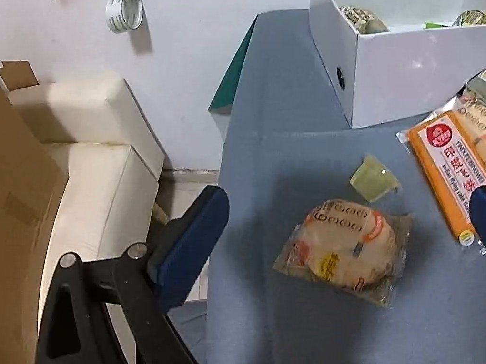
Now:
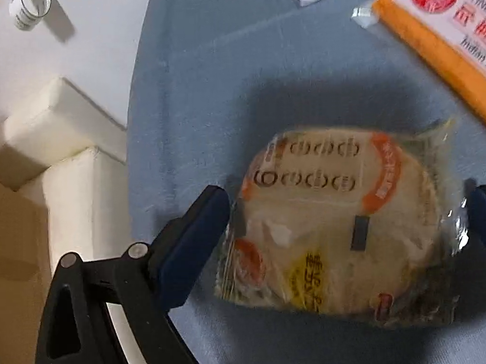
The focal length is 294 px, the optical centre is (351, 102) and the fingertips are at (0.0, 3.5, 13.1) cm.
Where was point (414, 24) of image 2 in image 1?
[424, 149]
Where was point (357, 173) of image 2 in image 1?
[363, 225]
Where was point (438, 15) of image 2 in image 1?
[437, 148]
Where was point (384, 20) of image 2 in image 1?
[411, 142]
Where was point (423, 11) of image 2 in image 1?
[430, 143]
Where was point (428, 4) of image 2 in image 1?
[434, 140]
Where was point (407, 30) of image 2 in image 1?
[420, 151]
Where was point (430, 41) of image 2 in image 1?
[428, 161]
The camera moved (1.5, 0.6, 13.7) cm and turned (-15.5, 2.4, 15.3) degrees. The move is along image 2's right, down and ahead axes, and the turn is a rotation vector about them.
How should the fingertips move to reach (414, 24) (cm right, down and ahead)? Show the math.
Same point in image 1: (424, 149)
Lens distortion: too large to triangulate
Depth by eye ~ 14.5 cm
Right of the camera ~ 3.3 cm
Down from the camera ~ -4.0 cm
From the fingertips = (right, down, depth) - fingertips = (3.3, -4.0, 14.5) - (0.0, 3.5, 13.1) = (3.3, -7.5, 1.4) cm
Between the fingers? no
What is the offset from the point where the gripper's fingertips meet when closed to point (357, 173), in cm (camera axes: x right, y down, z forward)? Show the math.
Same point in image 1: (363, 225)
Lens distortion: too large to triangulate
Depth by eye ~ 10.5 cm
Right of the camera = (x - centre x) * depth / focal length = (357 - 351) * 10.5 / 294 = 0.2 cm
Down from the camera = (y - centre y) * depth / focal length = (173 - 102) * 10.5 / 294 = 2.5 cm
From the fingertips = (right, down, depth) - fingertips = (0.2, 2.5, 10.5) - (0.0, 3.5, 13.1) = (0.2, -1.0, -2.6) cm
Between the fingers? maybe
